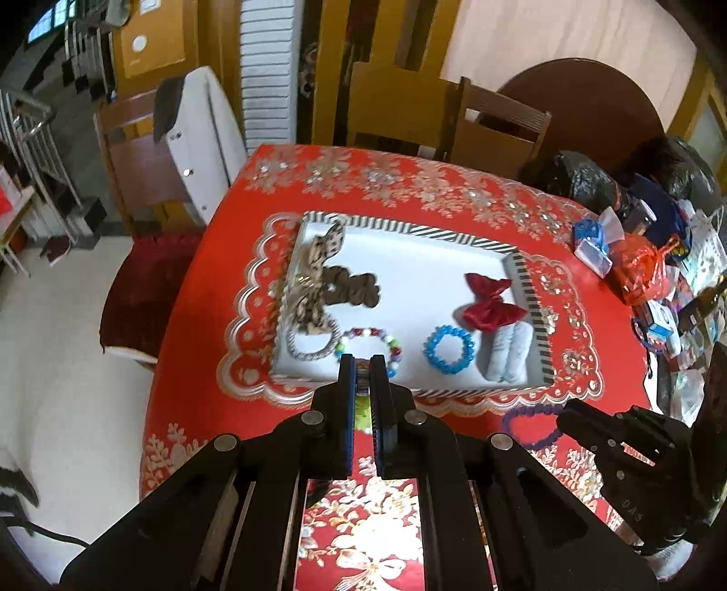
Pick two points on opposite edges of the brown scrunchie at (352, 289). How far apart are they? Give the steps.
Physical size: about 6.7 cm
Edge pixels: (323, 284), (380, 289)
Apparent size = sqrt((380 - 323)^2 + (289 - 284)^2) = 57 px
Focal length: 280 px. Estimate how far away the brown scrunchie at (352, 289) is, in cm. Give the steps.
Depth = focal length * physical size / apparent size = 280 * 6.7 / 57 = 32.9 cm
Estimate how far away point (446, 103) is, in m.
0.749
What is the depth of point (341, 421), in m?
0.080
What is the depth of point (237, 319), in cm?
30.7
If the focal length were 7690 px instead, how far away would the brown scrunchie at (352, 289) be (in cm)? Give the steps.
Depth = focal length * physical size / apparent size = 7690 * 6.7 / 57 = 903.9 cm
